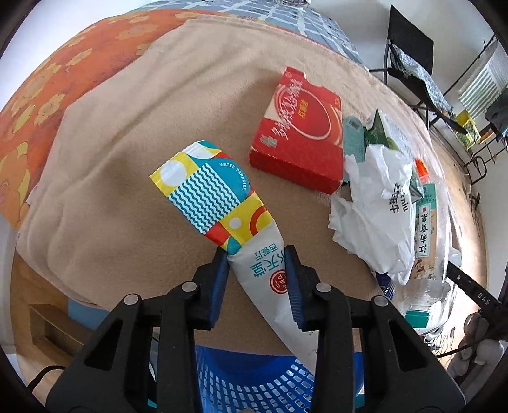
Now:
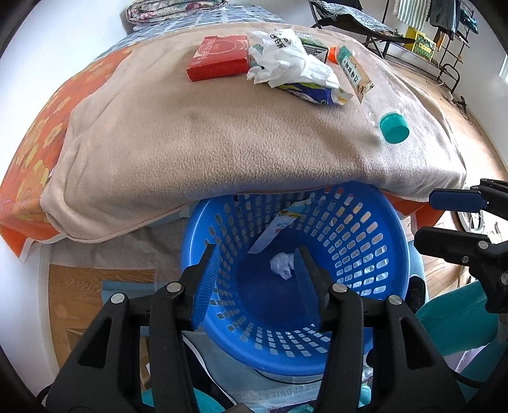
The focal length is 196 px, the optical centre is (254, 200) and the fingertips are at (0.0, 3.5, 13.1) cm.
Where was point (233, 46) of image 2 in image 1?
[326, 126]
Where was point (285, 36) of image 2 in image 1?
[403, 191]
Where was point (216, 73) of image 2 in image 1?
[290, 176]
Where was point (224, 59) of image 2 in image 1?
[313, 165]
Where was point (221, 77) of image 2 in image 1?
[293, 182]
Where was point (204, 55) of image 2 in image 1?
[283, 126]
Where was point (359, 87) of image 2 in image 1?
[420, 263]
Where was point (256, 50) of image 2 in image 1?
[358, 177]
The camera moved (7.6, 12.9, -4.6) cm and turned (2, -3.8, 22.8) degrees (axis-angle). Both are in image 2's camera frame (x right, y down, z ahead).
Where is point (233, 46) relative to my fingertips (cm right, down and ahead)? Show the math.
In image 1: (326, 126)
Lens distortion: too large to triangulate
Depth ≈ 20.9 cm
Right of the camera ≈ -3.0 cm
Down from the camera ≈ -21.4 cm
From the fingertips = (right, down, depth) - fingertips = (-3.0, -21.4, 20.9) - (0.0, 3.5, 13.1) = (-3.0, -24.9, 7.8) cm
Between the fingers? no
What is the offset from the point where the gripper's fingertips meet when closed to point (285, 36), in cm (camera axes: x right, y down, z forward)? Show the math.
In image 1: (403, 191)
Lens distortion: too large to triangulate
Depth ≈ 15.5 cm
Right of the camera ≈ 3.3 cm
Down from the camera ≈ -17.8 cm
From the fingertips = (right, down, depth) - fingertips = (3.3, -17.8, 15.5) - (0.0, 3.5, 13.1) = (3.3, -21.3, 2.4) cm
Between the fingers? no
